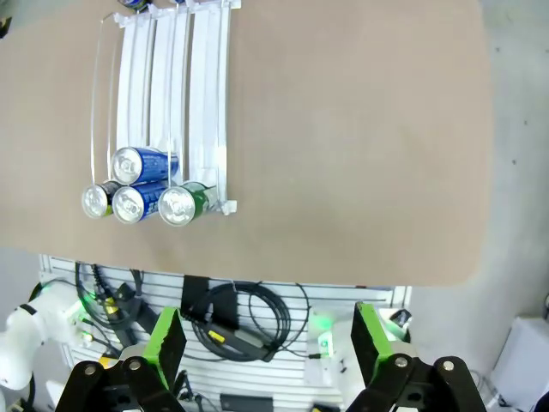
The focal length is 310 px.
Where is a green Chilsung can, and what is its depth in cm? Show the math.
Position in the image: (185, 202)
Edges: (178, 186), (197, 217)
Size in pixels = √((197 - 178)² + (217 - 186)²) = 36 px
True size ≈ 4.7 cm
Distance = focal length · true size / size in pixels = 310 · 4.7 / 36 = 40.5 cm
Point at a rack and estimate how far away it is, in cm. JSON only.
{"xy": [170, 116], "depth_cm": 50.6}
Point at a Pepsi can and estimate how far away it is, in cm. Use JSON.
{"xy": [134, 202], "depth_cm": 39.4}
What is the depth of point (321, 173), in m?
0.506
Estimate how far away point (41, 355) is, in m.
1.624
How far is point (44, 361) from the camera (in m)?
1.632
